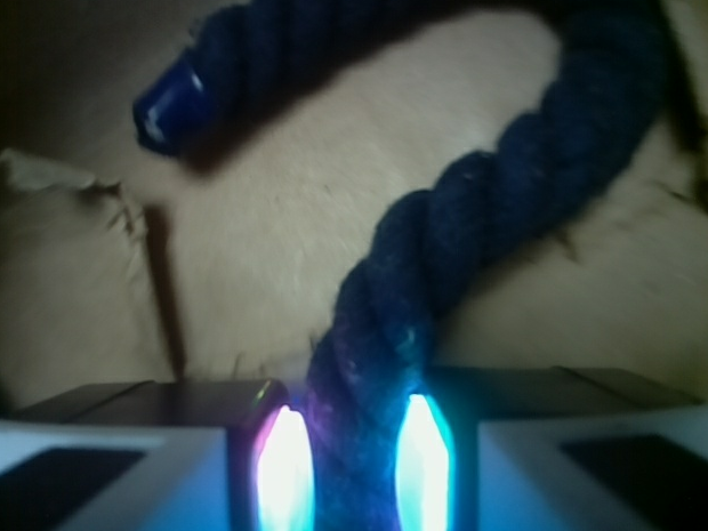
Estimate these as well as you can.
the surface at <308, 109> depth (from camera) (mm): 75
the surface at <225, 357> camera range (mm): 73
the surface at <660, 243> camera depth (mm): 66
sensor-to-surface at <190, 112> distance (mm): 63
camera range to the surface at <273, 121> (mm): 76
